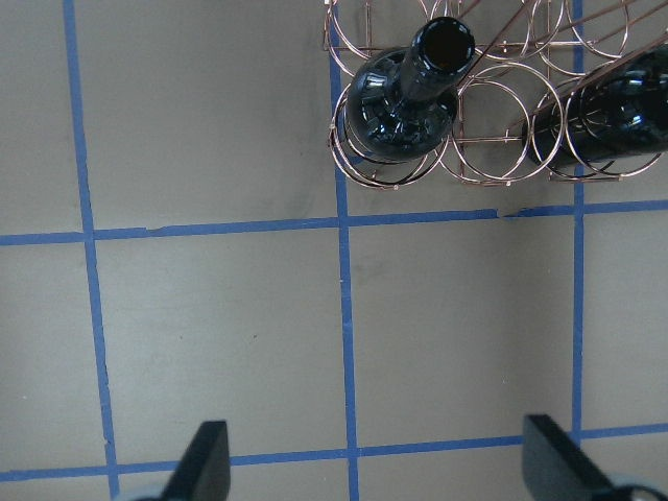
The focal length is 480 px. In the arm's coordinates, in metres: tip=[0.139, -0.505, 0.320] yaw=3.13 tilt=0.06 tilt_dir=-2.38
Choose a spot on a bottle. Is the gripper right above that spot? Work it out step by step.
Bottle: at (402, 96)
Where the gripper would land: (336, 292)
Error right in the image ≈ 0.032 m
Error up in the image ≈ 0.138 m
Image right, in the arm's axes = (cos(yaw), sin(yaw)) = (cos(3.13), sin(3.13)) = (-1.000, 0.012)
Image up, in the arm's axes = (-sin(yaw), cos(yaw)) = (-0.012, -1.000)
Move = error right × image right + error up × image up = 0.032 × (-1.000, 0.012) + 0.138 × (-0.012, -1.000) = (-0.034, -0.138) m
Goal = tip + move = (0.139, -0.505) + (-0.034, -0.138) = (0.105, -0.643) m
Length of the move = √((-0.034)² + (-0.138)²) = 0.142 m
Lined up (within 0.02 m)? 0.142 ≥ 0.02, so no
